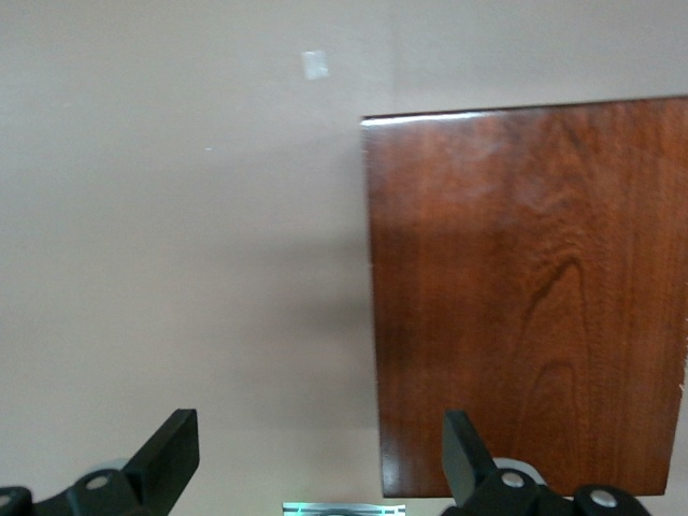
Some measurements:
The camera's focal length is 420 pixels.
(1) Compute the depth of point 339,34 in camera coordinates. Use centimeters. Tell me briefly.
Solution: Roughly 47 centimeters.
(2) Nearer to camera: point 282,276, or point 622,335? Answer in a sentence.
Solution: Point 622,335 sits closer.
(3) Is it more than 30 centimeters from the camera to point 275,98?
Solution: Yes
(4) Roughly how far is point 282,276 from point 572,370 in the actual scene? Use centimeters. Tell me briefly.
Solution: About 35 centimeters apart.
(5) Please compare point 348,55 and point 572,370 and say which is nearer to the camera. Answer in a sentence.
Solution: Point 572,370 is closest.
